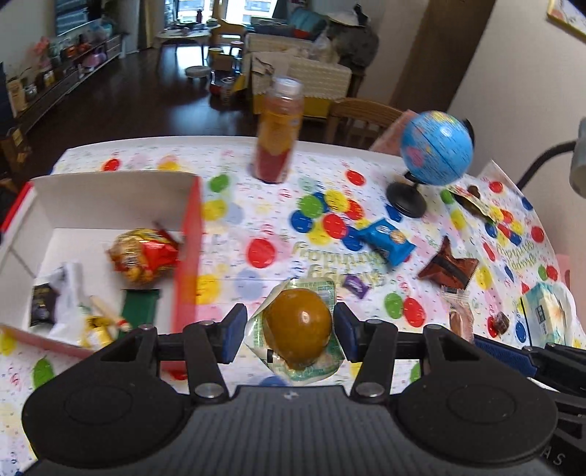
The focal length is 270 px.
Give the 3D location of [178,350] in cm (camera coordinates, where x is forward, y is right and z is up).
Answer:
(8.9, -4.0, -3.9)

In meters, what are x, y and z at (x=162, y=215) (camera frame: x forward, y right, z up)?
(0.354, -0.178, 0.040)

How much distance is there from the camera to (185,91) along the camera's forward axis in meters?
2.261

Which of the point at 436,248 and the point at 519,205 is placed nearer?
the point at 436,248

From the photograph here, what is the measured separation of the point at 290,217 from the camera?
1.456 feet

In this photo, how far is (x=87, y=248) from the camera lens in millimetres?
331

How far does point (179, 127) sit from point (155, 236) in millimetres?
1906

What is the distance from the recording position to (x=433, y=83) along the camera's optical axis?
1.804 metres

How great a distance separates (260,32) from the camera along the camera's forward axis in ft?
7.040

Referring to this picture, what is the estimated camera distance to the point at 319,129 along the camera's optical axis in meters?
2.016

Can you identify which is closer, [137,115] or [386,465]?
[386,465]

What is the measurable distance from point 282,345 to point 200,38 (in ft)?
11.431

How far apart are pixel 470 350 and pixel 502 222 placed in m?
0.692

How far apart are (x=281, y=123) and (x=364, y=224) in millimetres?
221

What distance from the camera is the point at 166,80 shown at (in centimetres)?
238.2

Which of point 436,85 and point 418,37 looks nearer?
point 418,37

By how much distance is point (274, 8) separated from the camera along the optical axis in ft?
10.561

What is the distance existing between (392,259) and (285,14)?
469.9cm

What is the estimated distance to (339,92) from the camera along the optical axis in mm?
1754

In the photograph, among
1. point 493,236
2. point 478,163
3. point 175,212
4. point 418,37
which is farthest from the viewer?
point 418,37

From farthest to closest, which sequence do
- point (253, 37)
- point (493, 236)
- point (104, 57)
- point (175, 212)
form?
1. point (104, 57)
2. point (253, 37)
3. point (493, 236)
4. point (175, 212)

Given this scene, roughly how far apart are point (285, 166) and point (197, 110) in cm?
202.7

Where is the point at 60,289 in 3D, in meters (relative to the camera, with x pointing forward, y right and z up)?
(0.262, -0.301, -0.059)
